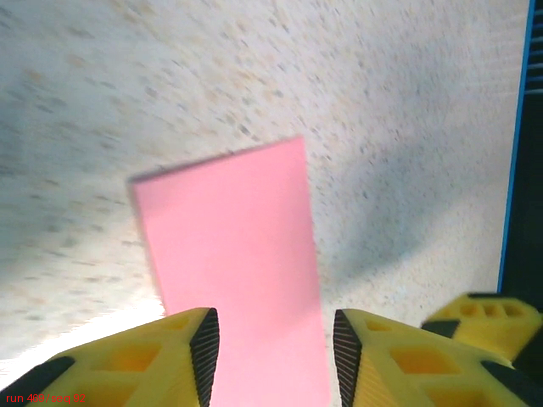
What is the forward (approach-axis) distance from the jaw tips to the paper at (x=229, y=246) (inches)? 2.5in
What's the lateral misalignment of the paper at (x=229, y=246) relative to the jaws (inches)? 0.9in to the left
